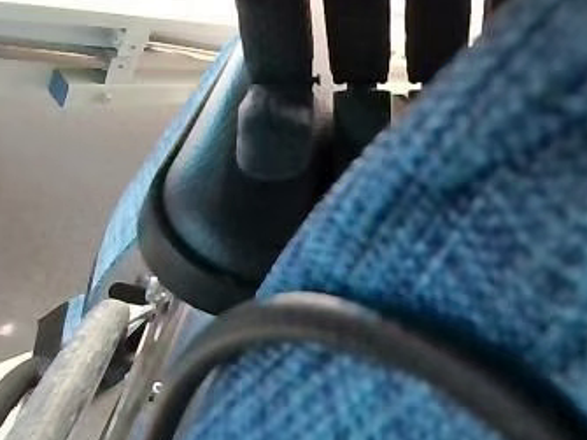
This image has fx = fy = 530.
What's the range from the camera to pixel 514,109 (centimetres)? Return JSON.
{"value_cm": 5.6}
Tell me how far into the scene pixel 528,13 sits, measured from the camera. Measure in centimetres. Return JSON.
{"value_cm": 5.4}
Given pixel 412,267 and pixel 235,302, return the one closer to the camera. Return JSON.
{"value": "pixel 412,267"}
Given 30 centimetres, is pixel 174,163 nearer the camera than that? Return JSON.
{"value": true}
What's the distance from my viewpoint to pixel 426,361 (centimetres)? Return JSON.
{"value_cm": 6.5}
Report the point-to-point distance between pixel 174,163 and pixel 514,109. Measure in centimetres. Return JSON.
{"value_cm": 7.3}
